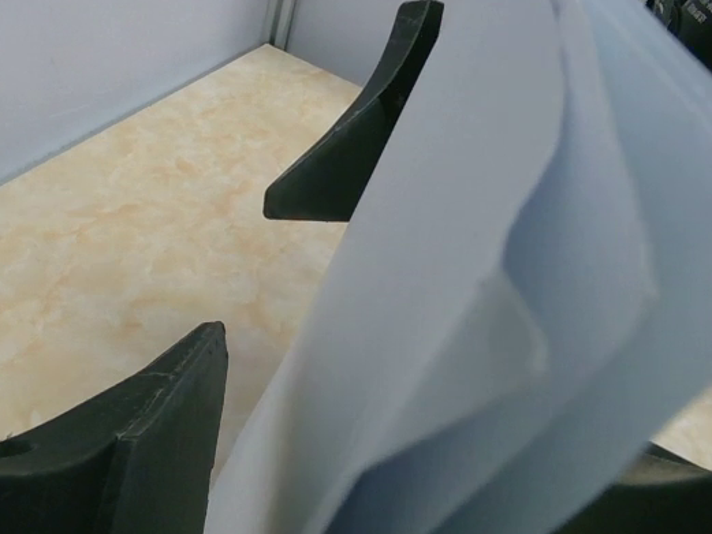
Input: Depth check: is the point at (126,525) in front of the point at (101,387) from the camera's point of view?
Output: Yes
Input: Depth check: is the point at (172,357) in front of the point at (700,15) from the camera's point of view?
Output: Yes
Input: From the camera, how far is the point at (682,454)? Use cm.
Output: 43.0cm
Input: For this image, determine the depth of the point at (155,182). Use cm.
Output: 47.4cm
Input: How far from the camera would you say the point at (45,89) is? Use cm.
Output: 44.5cm
